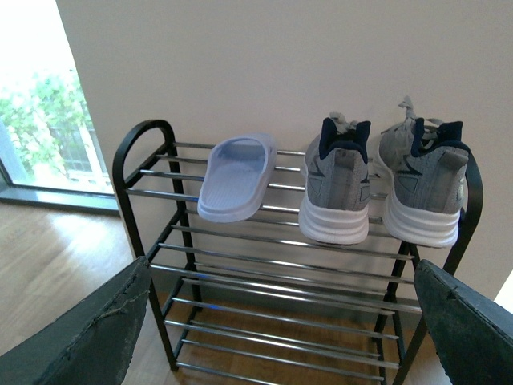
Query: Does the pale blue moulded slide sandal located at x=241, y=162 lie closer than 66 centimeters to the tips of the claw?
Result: yes
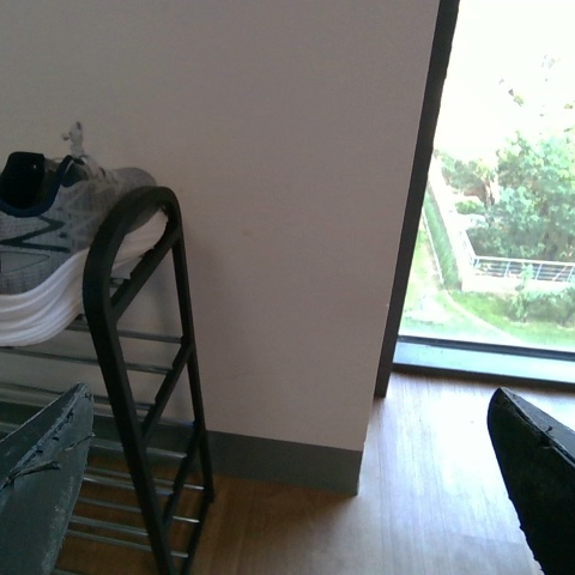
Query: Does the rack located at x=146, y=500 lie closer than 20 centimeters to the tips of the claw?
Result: no
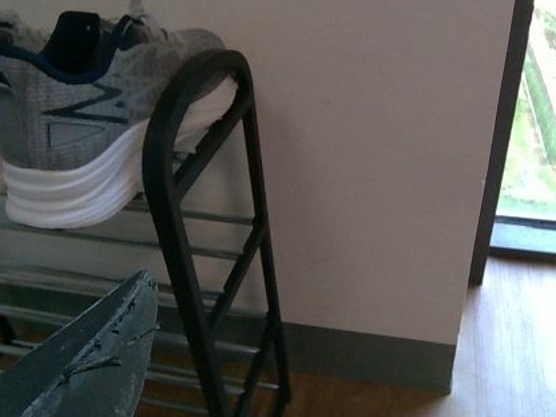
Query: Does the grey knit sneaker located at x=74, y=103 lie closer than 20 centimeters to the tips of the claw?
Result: no
